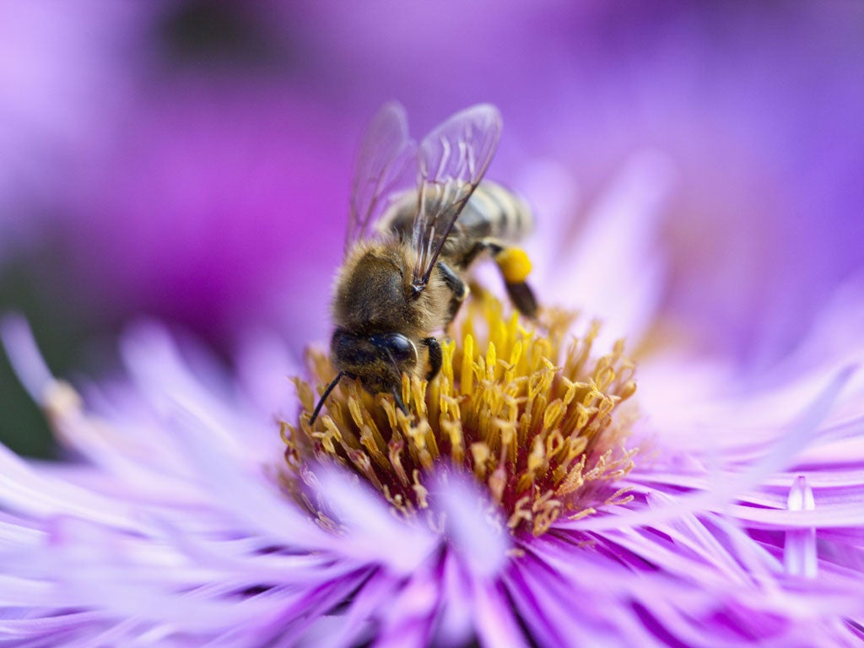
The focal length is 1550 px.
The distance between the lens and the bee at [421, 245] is 68 mm.
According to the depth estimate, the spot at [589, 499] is 66 mm from the camera.
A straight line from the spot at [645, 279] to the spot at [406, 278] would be 29 mm long.
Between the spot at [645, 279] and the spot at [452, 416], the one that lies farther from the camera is the spot at [645, 279].
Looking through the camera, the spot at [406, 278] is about 67 mm away.
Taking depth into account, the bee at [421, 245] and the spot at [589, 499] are 13 mm apart.
